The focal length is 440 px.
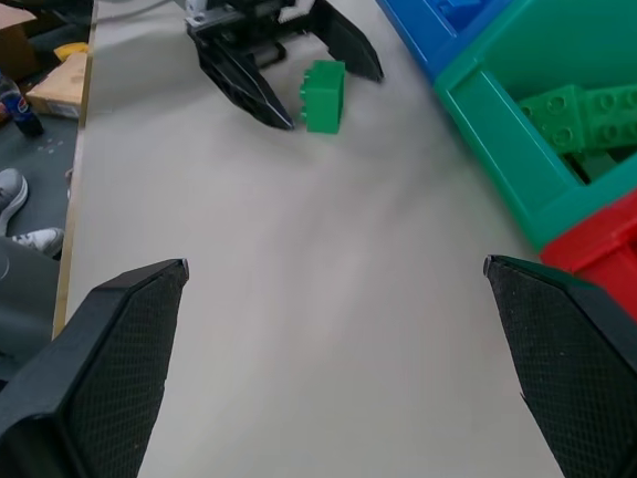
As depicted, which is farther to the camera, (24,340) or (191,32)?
(24,340)

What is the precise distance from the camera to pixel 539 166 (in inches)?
7.69

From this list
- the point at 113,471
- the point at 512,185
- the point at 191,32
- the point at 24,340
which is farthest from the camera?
the point at 24,340

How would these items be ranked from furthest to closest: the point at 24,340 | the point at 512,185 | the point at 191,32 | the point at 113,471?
the point at 24,340 → the point at 191,32 → the point at 512,185 → the point at 113,471

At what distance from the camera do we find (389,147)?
10.43 inches

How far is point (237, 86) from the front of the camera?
0.26m

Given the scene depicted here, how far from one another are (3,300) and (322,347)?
0.30 m

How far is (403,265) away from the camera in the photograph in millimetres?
215

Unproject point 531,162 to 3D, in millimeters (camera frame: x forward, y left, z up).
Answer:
(199, -98, 35)

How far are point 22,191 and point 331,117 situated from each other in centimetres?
109.6

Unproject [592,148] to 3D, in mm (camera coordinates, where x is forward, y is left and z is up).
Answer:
(230, -146, 48)

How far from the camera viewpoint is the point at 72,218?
236mm

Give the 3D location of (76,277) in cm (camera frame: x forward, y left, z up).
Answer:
(21.5, 12.0, -1.9)

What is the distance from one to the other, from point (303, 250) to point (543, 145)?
123 mm

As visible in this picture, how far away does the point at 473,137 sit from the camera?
22.6cm

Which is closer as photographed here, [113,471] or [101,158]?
[113,471]

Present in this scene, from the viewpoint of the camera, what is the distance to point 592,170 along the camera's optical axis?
9.08 inches

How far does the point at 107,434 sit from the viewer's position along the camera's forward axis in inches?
2.49

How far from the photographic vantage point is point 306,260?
0.22 metres

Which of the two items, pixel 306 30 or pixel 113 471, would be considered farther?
pixel 306 30

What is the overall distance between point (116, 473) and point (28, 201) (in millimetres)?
1231

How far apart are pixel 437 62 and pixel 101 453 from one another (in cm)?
25.7

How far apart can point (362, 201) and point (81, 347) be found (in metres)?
0.19
